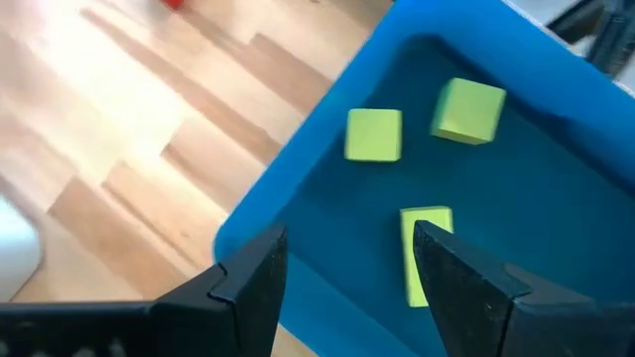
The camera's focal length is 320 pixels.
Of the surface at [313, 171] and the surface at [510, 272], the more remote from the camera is the surface at [313, 171].
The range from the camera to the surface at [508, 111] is 20.7 cm.
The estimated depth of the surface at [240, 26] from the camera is 22.6 cm.
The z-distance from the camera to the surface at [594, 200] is 20.5 cm.
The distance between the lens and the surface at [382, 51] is 18.5 cm.
